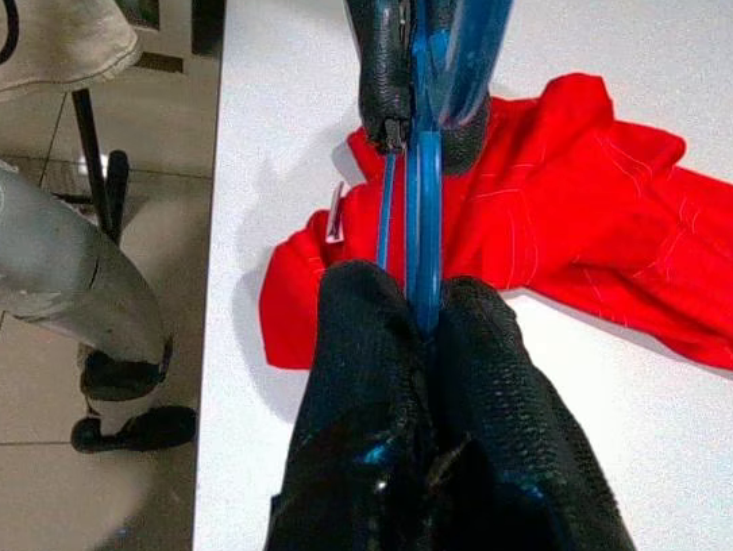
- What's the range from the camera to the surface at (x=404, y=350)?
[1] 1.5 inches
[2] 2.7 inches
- 2
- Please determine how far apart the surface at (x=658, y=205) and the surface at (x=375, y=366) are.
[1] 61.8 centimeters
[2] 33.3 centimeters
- 2
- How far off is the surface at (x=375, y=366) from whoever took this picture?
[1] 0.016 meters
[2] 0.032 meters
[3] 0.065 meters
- 3
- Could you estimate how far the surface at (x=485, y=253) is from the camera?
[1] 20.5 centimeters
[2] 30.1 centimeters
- 2
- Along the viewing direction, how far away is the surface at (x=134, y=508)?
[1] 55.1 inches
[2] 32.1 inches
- 2
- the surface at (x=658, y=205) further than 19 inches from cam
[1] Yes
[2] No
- 2
